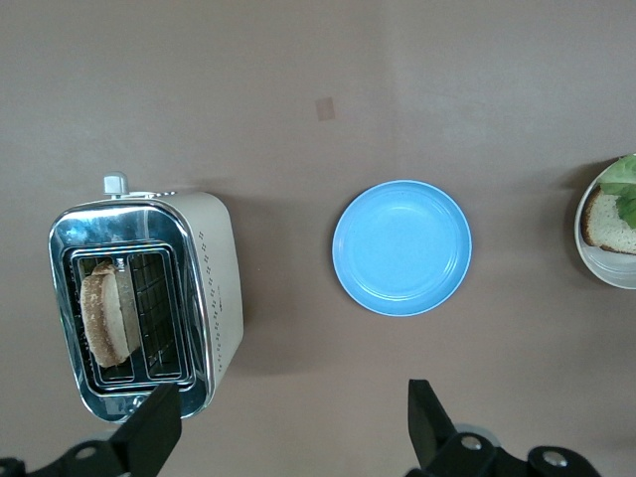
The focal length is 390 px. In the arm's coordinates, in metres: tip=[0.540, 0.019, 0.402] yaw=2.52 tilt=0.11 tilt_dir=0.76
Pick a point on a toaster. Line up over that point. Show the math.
Toaster: pixel (166, 243)
Where the gripper would land: (319, 230)
Gap right in the picture ≈ -0.150 m
Gap up in the picture ≈ 0.019 m, ignoring height (the point only appears below the landing spot because of the viewpoint)
Picture right, in the arm's axes = (cos(yaw), sin(yaw)) = (cos(2.52), sin(2.52)) = (-0.813, 0.582)
Picture up, in the arm's axes = (-sin(yaw), cos(yaw)) = (-0.582, -0.813)
Move = gap right × picture right + gap up × picture up = -0.150 × (-0.813, 0.582) + 0.019 × (-0.582, -0.813) = (0.111, -0.103) m
New position = tip + move = (0.540, 0.019) + (0.111, -0.103) = (0.651, -0.084) m
Length of the move = √(0.111² + (-0.103)²) = 0.151 m
Lined up to begin with (within 0.02 m)? 0.151 ≥ 0.02, so no
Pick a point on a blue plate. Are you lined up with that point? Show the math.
Blue plate: pixel (402, 243)
Where the gripper would land: (319, 230)
Gap right in the picture ≈ 0.121 m
Gap up in the picture ≈ -0.020 m
Picture right, in the arm's axes = (cos(yaw), sin(yaw)) = (cos(2.52), sin(2.52)) = (-0.813, 0.582)
Picture up, in the arm's axes = (-sin(yaw), cos(yaw)) = (-0.582, -0.813)
Move = gap right × picture right + gap up × picture up = 0.121 × (-0.813, 0.582) + (-0.020) × (-0.582, -0.813) = (-0.087, 0.087) m
New position = tip + move = (0.540, 0.019) + (-0.087, 0.087) = (0.453, 0.106) m
Length of the move = √((-0.087)² + 0.087²) = 0.123 m
Lined up (within 0.02 m)? 0.123 ≥ 0.02, so no
